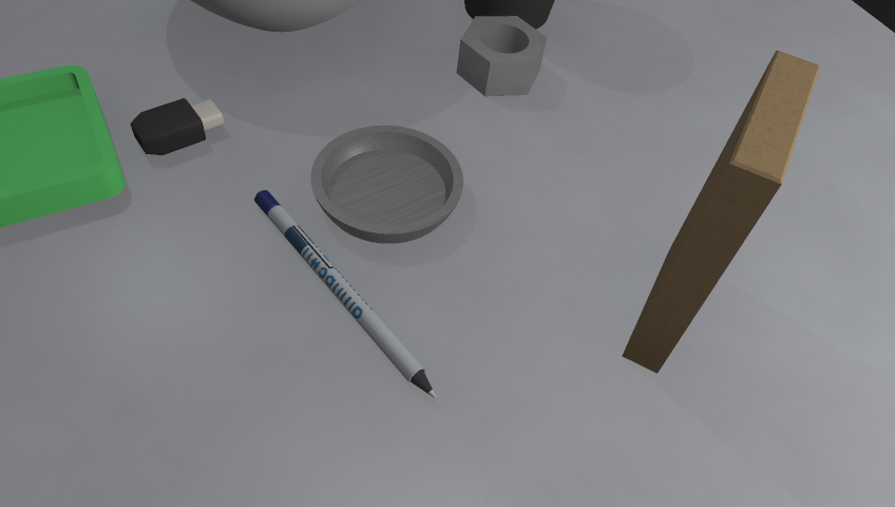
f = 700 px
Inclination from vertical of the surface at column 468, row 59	0 degrees
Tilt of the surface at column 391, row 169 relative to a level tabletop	0 degrees
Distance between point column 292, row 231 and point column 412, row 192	0.055 meters
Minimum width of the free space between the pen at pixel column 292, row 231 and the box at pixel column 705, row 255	0.072 meters
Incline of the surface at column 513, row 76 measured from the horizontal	90 degrees
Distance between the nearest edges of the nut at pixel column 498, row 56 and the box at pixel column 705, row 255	0.111 meters
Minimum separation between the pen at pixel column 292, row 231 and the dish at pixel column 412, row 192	0.011 meters
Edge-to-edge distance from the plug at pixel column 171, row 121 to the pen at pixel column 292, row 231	0.045 meters
